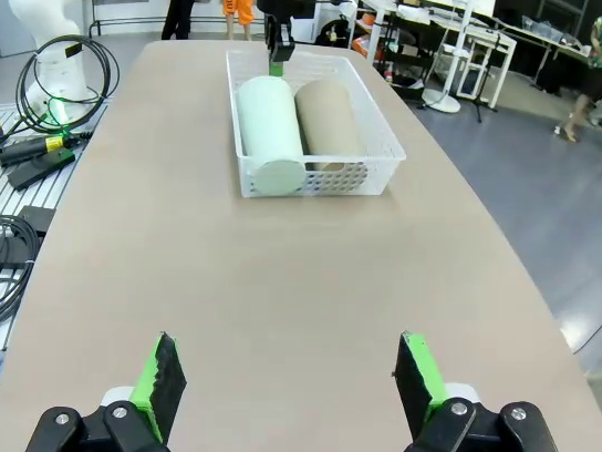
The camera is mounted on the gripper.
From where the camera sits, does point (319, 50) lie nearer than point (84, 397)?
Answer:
No.
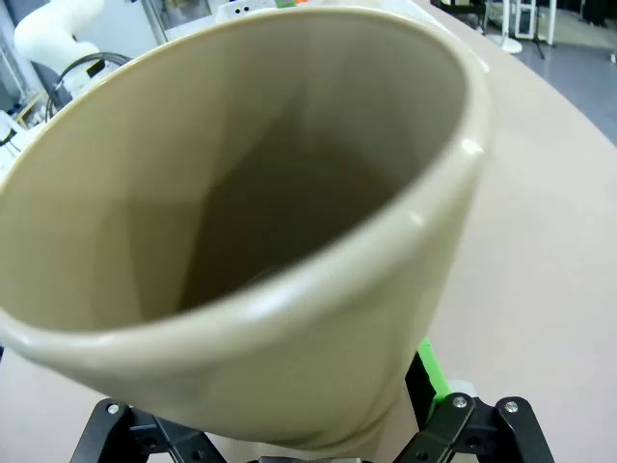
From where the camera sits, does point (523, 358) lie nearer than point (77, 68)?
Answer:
Yes.
